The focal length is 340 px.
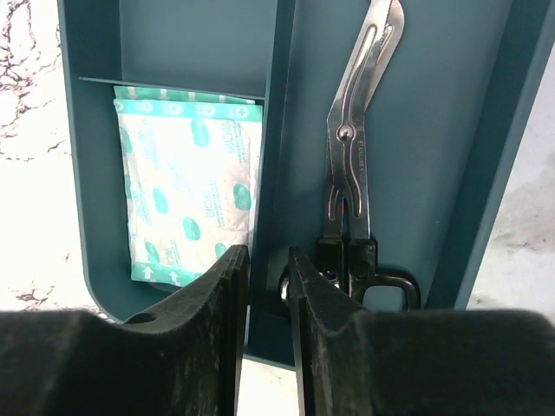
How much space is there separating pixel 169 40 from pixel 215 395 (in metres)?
0.132

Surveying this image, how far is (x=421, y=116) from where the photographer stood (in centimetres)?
12.7

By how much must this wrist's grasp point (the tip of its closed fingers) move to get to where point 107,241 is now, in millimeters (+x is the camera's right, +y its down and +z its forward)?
(-72, -6, 2)

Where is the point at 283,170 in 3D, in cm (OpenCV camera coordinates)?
(0.1, -1.7, 14.2)

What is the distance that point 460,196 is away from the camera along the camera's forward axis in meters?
0.128

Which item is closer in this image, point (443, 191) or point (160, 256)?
point (443, 191)

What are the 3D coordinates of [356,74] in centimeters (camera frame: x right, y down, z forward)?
(2.8, -5.1, 12.5)

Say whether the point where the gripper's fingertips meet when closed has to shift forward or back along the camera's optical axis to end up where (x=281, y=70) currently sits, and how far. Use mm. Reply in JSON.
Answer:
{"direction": "back", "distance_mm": 24}

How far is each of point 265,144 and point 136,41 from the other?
0.246ft

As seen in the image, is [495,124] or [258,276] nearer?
[495,124]

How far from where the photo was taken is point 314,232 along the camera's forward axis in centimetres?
14.9

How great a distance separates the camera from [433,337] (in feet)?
0.104

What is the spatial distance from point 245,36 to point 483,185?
0.102 metres

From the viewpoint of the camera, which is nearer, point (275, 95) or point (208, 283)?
point (208, 283)

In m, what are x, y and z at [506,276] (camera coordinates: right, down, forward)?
(0.094, 0.027, 0.139)

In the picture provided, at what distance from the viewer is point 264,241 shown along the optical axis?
0.145m

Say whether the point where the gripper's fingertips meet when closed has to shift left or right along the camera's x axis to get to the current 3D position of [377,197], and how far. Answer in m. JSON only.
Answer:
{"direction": "right", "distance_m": 0.046}

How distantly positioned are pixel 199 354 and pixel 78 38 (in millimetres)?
123

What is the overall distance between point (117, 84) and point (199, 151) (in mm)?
42

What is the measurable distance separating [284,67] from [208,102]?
0.104 feet

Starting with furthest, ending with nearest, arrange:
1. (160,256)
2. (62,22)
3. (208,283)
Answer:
(160,256) → (62,22) → (208,283)

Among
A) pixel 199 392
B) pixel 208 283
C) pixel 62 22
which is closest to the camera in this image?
pixel 199 392

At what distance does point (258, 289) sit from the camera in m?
0.149

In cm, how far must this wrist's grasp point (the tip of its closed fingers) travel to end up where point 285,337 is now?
3.7

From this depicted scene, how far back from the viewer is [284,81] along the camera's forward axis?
0.129m

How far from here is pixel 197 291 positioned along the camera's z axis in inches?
3.66

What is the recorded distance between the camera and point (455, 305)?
121 millimetres
